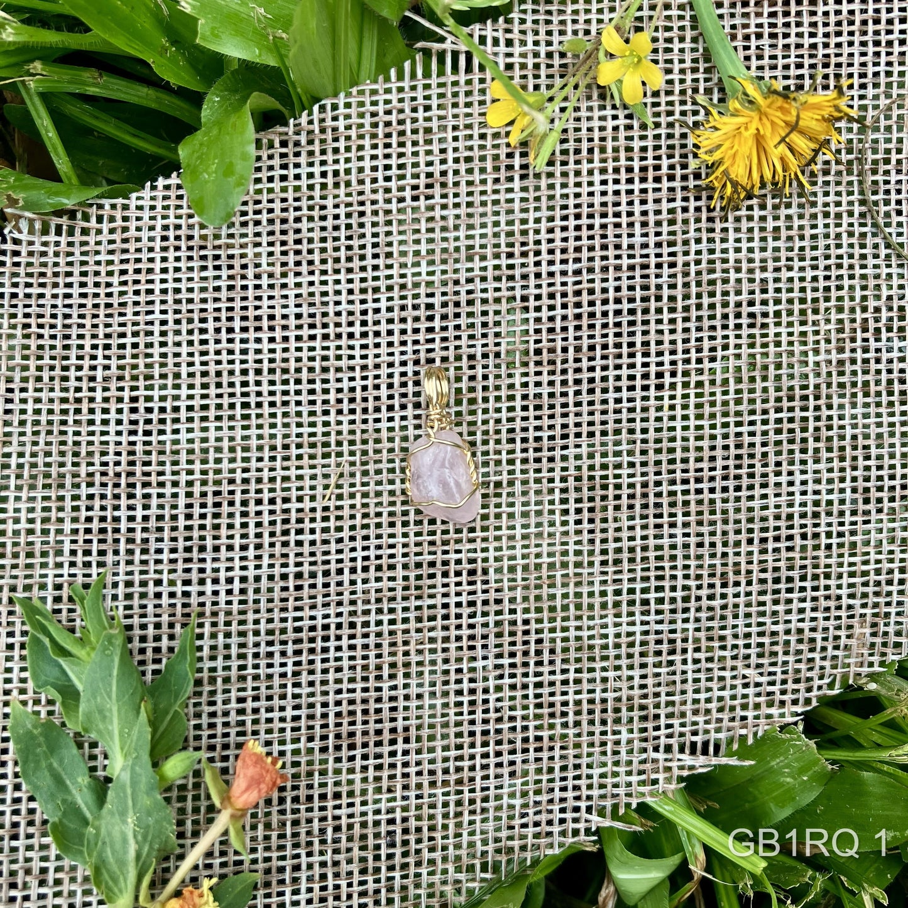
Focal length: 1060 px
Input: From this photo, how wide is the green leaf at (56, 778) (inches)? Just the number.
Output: 0.5
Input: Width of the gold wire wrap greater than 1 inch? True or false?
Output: false
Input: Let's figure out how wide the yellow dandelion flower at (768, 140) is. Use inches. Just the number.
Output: 1.2
